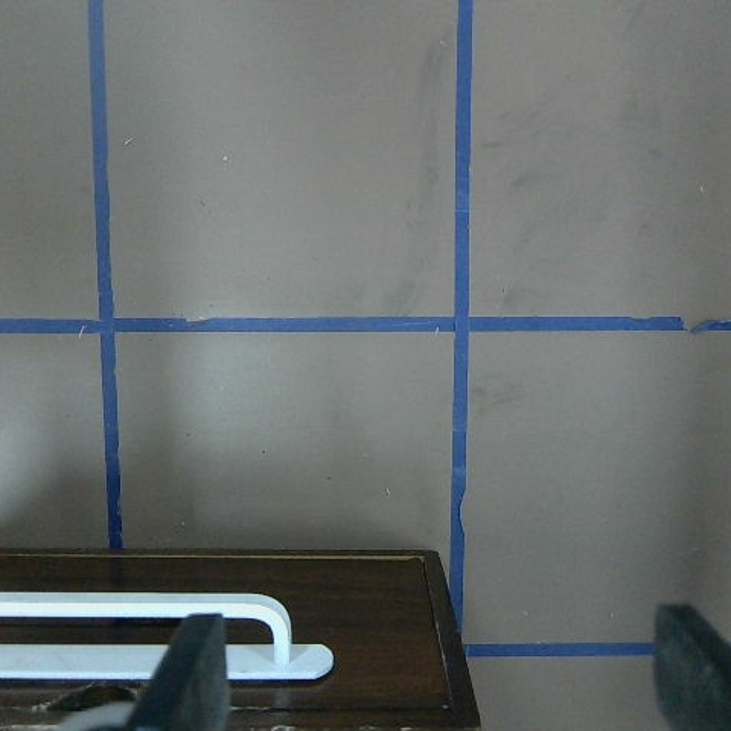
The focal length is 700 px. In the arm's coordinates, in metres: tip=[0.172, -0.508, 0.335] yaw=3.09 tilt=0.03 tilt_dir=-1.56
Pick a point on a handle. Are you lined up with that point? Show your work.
Handle: pixel (122, 606)
Where the gripper would land: (402, 416)
Gap right in the picture: about -0.144 m
Gap up in the picture: about -0.071 m
Picture right, in the arm's axes = (cos(yaw), sin(yaw)) = (cos(3.09), sin(3.09)) = (-0.999, 0.052)
Picture up, in the arm's axes = (-sin(yaw), cos(yaw)) = (-0.052, -0.999)
Move = gap right * picture right + gap up * picture up = -0.144 * (-0.999, 0.052) + (-0.071) * (-0.052, -0.999) = (0.148, 0.063) m
Target = tip + move = (0.172, -0.508) + (0.148, 0.063) = (0.320, -0.445) m
Length of the move = sqrt(0.148^2 + 0.063^2) = 0.161 m
Lined up (within 0.02 m)? 0.161 >= 0.02, so no
